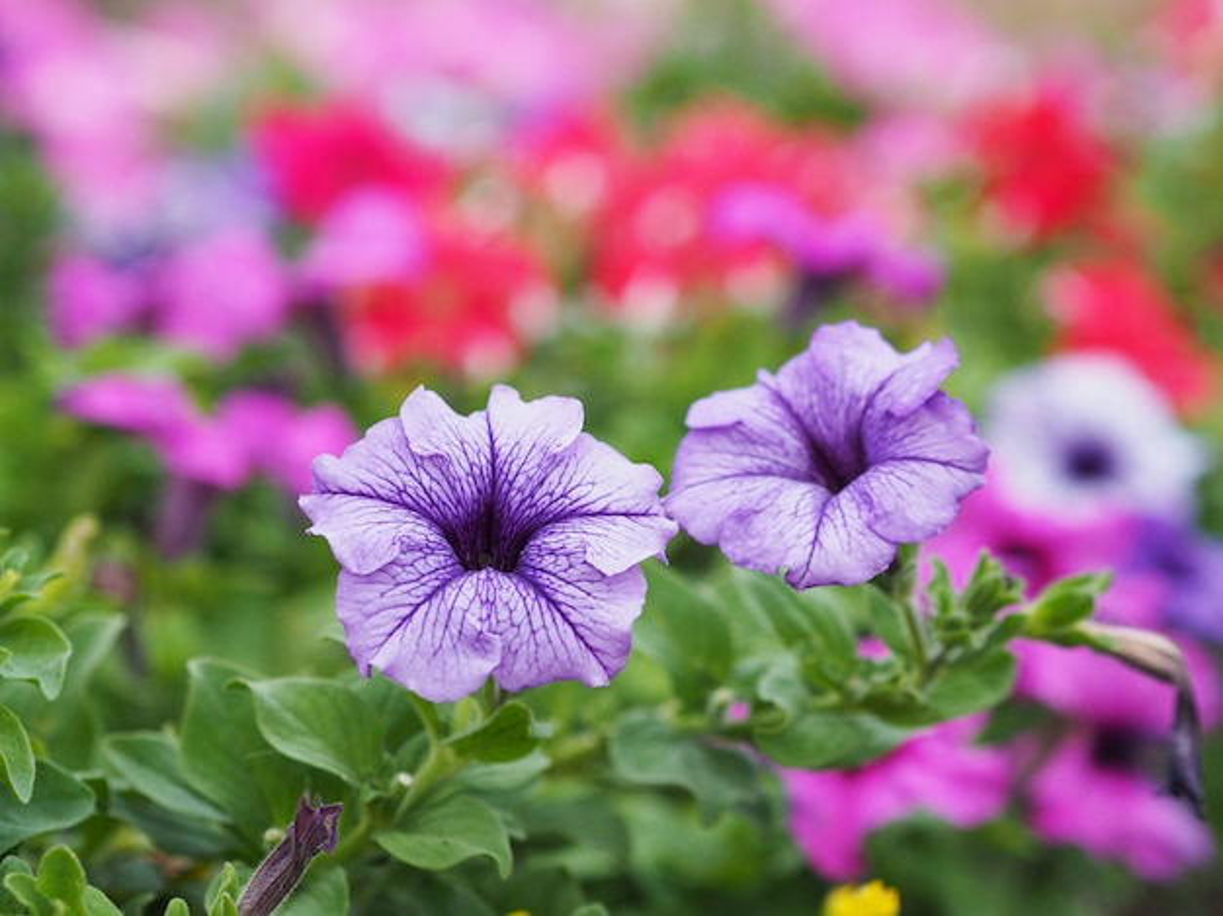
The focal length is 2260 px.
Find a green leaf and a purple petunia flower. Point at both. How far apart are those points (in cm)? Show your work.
Green leaf: at (223, 743), depth ≈ 50.2 cm
Purple petunia flower: at (489, 545), depth ≈ 47.2 cm
Gap across the image ≈ 7.5 cm
Depth gap = 50.2 - 47.2 = 3.0 cm
Distance = √(gap across the image² + depth gap²) = √(7.5² + 3.0²) = 8.1 cm
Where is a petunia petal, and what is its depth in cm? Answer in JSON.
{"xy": [422, 624], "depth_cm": 43.5}
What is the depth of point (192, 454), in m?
0.659
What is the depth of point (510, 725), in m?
0.460
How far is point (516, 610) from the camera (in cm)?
44.1
